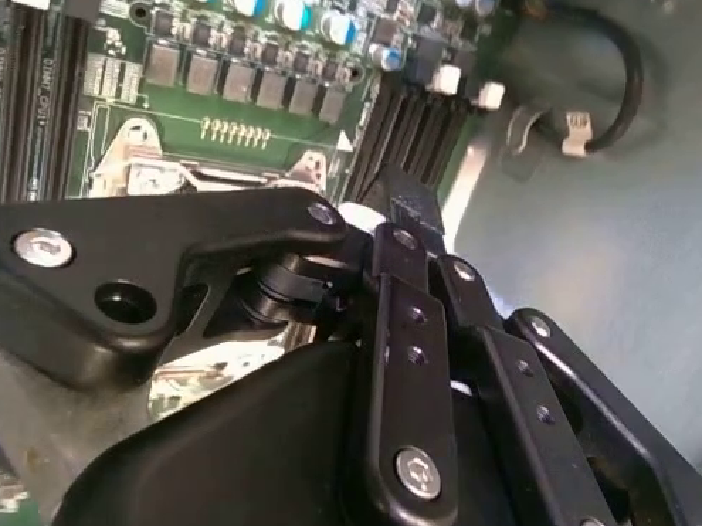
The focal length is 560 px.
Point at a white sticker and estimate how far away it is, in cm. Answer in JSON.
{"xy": [579, 122], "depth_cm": 17.8}
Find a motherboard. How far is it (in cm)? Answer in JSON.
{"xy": [90, 73], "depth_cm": 14.7}
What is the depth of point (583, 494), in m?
0.071
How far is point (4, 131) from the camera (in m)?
0.141
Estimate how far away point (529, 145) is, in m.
0.199
